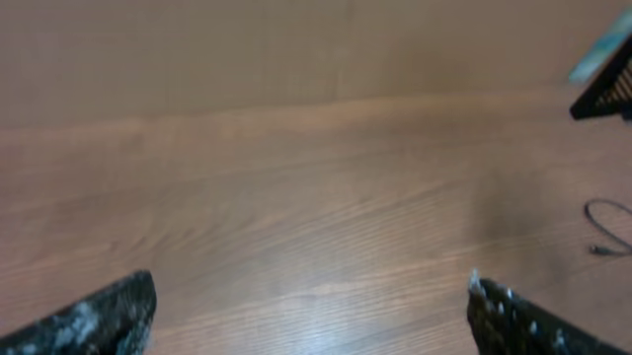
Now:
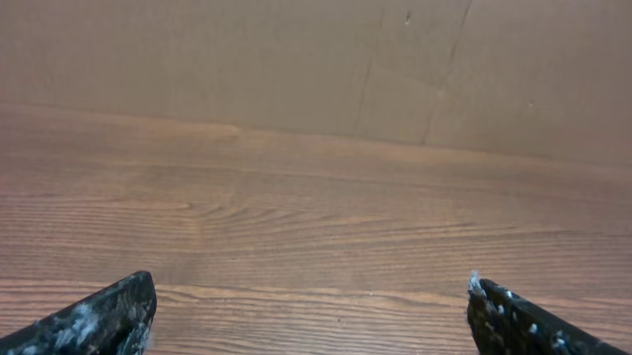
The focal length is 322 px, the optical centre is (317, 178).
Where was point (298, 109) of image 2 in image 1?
[199, 91]
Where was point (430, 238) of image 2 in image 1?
[332, 224]
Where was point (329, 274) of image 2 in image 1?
[249, 288]
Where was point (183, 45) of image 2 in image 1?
[39, 47]
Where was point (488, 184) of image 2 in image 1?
[389, 143]
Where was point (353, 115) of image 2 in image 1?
[258, 86]
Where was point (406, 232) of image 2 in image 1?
[313, 223]
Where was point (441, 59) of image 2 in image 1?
[339, 19]
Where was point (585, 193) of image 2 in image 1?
[470, 133]
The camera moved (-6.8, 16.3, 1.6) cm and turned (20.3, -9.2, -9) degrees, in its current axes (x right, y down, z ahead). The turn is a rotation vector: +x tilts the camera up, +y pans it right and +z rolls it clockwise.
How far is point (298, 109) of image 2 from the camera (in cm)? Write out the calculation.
In image 1: (199, 91)
Lens distortion: small
Corrected for the turn = (199, 91) rotated by (-20.3, 9.2, 9) degrees = (263, 196)
Parallax in y = 196 - 109 = 87 px
Pixels from centre = 196 - 178 = 18 px
Depth = (focal length · move down - pixels from centre · move ahead) / parallax = (322 · 16.3 - 18 · 1.6) / 87 = (5248.6 - 28.8) / 87 = 5219.8 / 87 = 60.0 cm
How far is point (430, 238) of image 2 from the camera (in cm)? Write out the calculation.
In image 1: (332, 224)
Lens distortion: small
Corrected for the turn = (332, 224) rotated by (-20.3, 9.2, 9) degrees = (372, 361)
Parallax in y = 361 - 238 = 123 px
Pixels from centre = 361 - 178 = 183 px
Depth = (focal length · move down - pixels from centre · move ahead) / parallax = (322 · 16.3 - 183 · 1.6) / 123 = (5248.6 - 292.8) / 123 = 4955.8 / 123 = 40.3 cm
